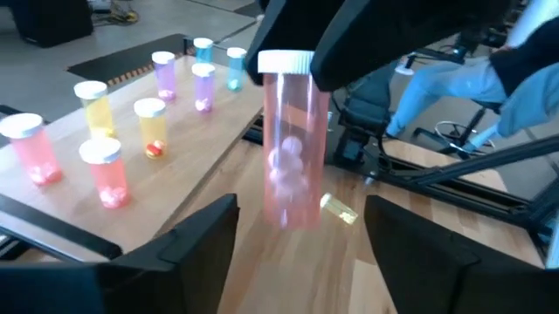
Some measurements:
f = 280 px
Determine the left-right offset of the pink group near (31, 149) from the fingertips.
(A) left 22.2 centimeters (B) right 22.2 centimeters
(A) left 22.2 centimeters
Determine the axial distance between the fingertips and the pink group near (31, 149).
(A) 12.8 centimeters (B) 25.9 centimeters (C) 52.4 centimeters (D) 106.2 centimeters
(A) 12.8 centimeters
